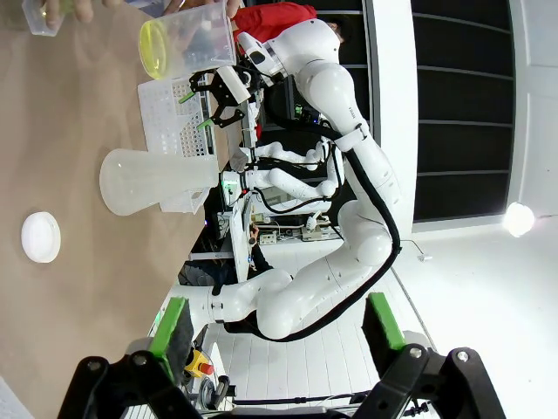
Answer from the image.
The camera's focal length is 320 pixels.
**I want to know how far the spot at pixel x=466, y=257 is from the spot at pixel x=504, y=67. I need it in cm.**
318.4 centimetres

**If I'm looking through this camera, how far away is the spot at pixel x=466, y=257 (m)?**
4.161 metres

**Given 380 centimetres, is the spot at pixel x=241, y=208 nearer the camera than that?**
Yes

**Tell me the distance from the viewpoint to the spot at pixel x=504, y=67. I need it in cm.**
378.4 centimetres

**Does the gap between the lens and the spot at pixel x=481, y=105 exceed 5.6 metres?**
No

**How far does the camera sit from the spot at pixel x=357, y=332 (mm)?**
3189 millimetres

